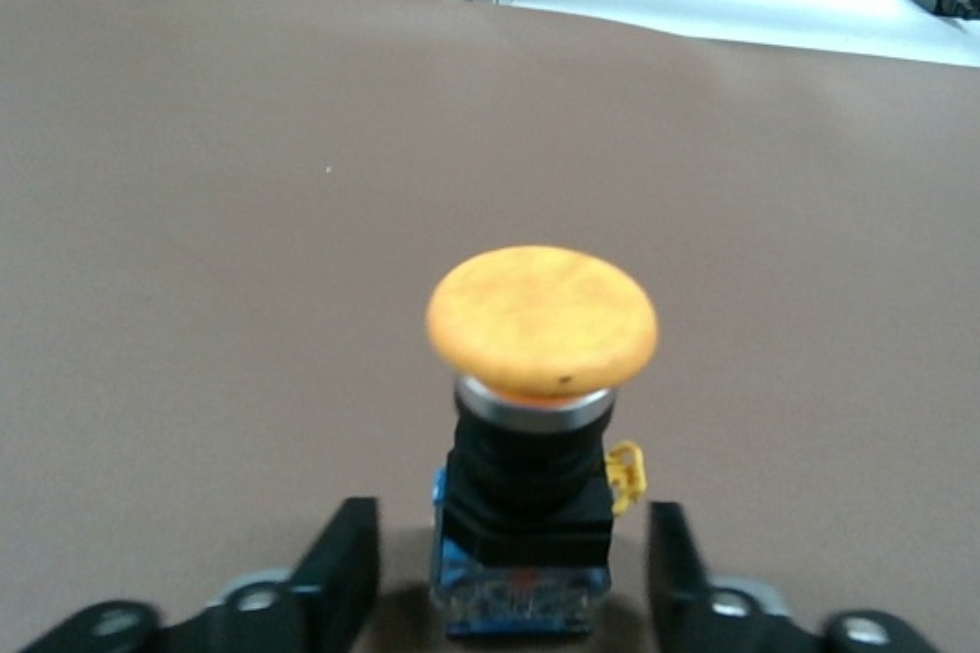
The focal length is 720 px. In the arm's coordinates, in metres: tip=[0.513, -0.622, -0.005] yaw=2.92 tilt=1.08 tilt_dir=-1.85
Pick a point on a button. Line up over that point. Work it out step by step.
Button: at (542, 332)
Where the gripper would land: (511, 571)
Gap right in the picture ≈ 0.002 m
Gap up in the picture ≈ -0.012 m (as if seen from straight overhead; perspective puts the point's pixel above the landing spot)
Picture right, in the arm's axes = (cos(yaw), sin(yaw)) = (cos(2.92), sin(2.92)) = (-0.976, 0.220)
Picture up, in the arm's axes = (-sin(yaw), cos(yaw)) = (-0.220, -0.976)
Move = gap right * picture right + gap up * picture up = 0.002 * (-0.976, 0.220) + (-0.012) * (-0.220, -0.976) = (0.001, 0.012) m
Target = tip + move = (0.513, -0.622) + (0.001, 0.012) = (0.514, -0.610) m
Distance to move = sqrt(0.001^2 + 0.012^2) = 0.012 m
Lined up before the move (within 0.02 m)? 0.012 < 0.02, so yes
